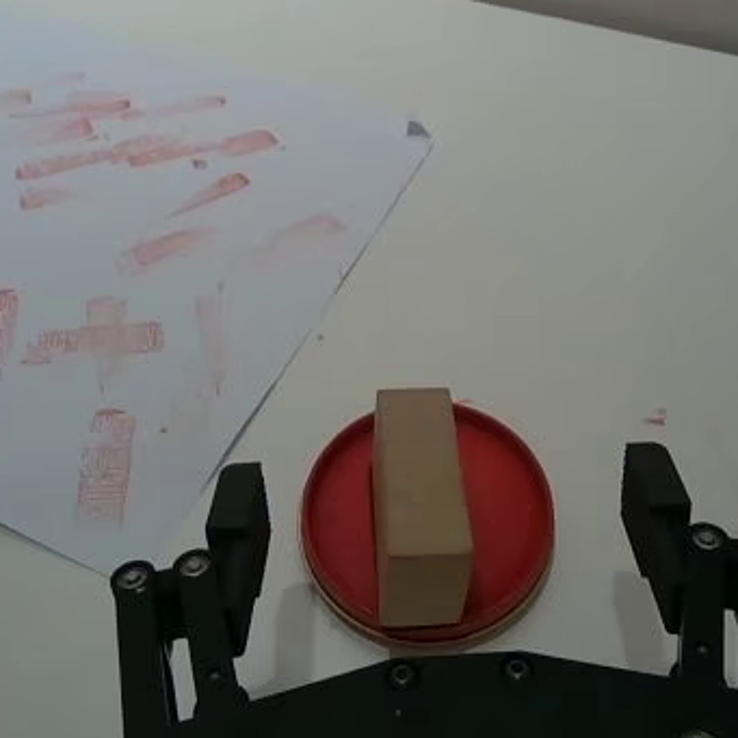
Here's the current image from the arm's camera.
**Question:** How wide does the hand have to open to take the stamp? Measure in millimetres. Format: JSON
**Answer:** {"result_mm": 19}

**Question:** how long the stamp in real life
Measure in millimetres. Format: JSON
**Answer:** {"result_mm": 52}

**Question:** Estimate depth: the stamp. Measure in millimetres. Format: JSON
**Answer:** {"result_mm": 180}

